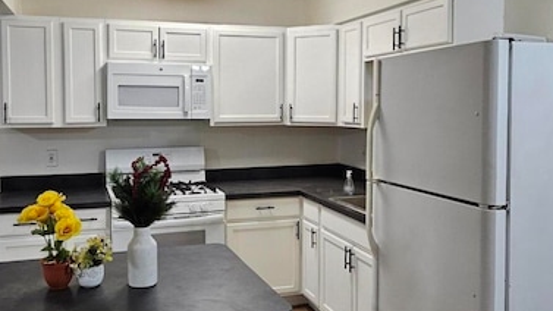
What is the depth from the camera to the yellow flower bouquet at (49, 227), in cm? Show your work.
Opposite edges: (29, 204), (72, 263)
True size across the view ~ 24.2 cm
Size in pixels = sqrt((72 - 29)**2 + (263 - 204)**2) = 73 px
Focal length ~ 540 px
Distance = focal length * true size / size in pixels = 540 * 24.2 / 73 = 179.0 cm
